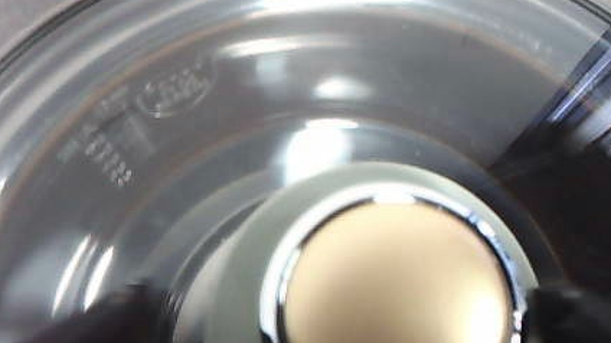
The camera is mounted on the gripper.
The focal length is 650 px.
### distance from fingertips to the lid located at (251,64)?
roughly 10.2 centimeters

